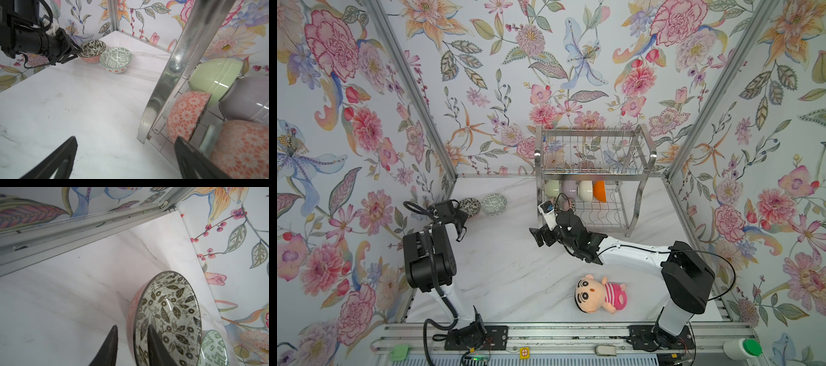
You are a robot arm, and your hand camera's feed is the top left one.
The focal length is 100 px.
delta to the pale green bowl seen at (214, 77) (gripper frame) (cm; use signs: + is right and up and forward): (18.2, 0.9, 12.0)
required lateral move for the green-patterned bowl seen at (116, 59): left
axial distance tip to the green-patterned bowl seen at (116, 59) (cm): 35.6
